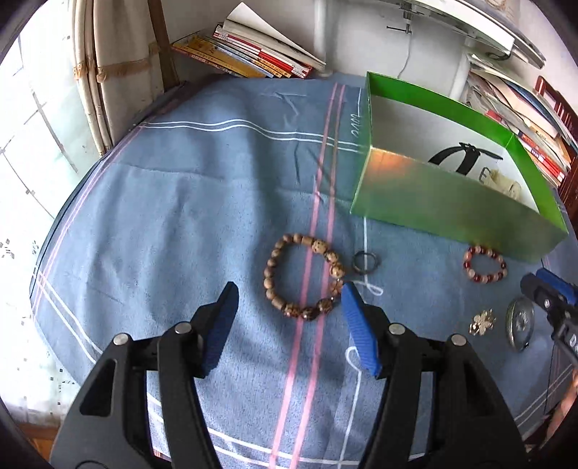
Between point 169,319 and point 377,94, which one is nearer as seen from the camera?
point 169,319

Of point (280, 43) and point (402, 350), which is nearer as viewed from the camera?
point (402, 350)

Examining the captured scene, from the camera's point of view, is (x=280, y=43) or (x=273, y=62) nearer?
(x=280, y=43)

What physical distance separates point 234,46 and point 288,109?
211 millimetres

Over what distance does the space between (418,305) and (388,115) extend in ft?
0.876

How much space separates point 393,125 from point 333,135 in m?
0.107

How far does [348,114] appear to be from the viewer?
11.58 inches

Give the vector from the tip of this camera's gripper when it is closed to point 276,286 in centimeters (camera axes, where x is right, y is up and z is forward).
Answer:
(-0.9, -0.7, 2.7)

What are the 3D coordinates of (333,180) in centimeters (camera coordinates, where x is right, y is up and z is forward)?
(4.5, 4.9, 21.5)

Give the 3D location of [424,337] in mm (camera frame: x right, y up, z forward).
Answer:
(102, -81, 130)

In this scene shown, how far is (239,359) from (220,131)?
26.7cm

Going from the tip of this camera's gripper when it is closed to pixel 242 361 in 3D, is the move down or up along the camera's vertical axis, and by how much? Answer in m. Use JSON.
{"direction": "down", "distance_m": 0.053}

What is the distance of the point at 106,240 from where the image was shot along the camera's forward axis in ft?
0.590

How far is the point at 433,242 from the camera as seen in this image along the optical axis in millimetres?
173

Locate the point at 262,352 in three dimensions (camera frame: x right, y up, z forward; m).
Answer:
(-0.017, -0.082, 0.131)

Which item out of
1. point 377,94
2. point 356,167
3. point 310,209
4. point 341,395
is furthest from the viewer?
point 377,94

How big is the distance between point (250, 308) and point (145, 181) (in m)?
0.203

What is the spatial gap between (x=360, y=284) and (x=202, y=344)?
12.3 cm

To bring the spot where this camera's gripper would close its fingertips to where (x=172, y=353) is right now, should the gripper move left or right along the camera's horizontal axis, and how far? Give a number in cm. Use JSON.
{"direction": "left", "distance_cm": 3.9}

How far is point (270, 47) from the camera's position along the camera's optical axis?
0.314 metres

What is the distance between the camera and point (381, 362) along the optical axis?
2.37 inches

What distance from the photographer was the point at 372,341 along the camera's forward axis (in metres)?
0.068

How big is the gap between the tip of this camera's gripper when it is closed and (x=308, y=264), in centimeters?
4.1

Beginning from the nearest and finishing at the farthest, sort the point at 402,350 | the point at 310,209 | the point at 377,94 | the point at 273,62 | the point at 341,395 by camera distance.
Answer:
1. the point at 402,350
2. the point at 341,395
3. the point at 310,209
4. the point at 377,94
5. the point at 273,62

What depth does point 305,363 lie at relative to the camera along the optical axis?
0.126m

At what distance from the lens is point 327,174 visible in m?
0.219

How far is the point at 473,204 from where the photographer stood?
0.427 feet
